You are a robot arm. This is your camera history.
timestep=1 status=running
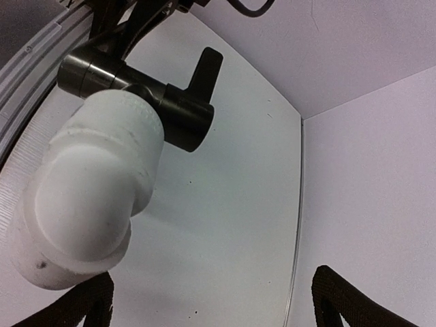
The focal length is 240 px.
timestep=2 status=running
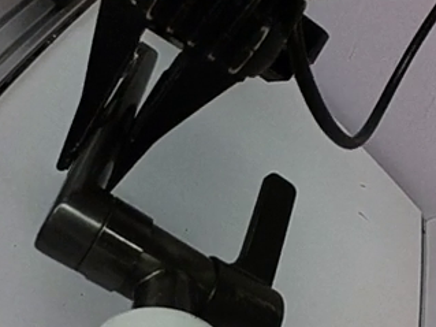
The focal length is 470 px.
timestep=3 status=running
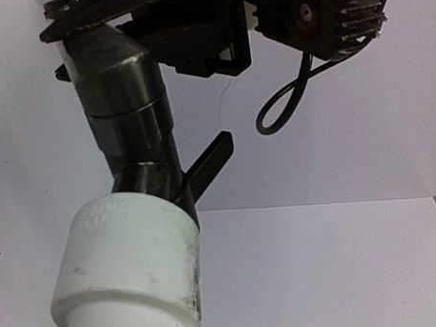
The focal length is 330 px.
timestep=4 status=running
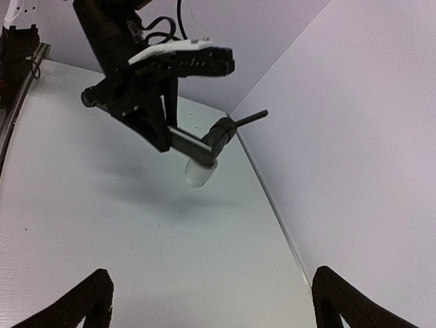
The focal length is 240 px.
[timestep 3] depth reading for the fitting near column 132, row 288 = 0.06m
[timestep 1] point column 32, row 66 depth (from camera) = 0.29m
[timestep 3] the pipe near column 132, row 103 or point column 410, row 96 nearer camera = the pipe near column 132, row 103
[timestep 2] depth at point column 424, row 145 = 0.82m
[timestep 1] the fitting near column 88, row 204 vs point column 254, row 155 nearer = the fitting near column 88, row 204
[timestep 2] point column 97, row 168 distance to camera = 0.15m
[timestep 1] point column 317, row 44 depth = 0.63m
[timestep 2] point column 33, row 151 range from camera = 0.42m
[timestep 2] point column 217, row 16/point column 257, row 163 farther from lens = point column 257, row 163
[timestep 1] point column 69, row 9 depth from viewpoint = 0.35m
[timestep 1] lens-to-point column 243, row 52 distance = 0.72m
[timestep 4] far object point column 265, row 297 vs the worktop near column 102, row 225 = point column 265, row 297
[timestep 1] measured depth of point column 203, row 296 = 0.40m
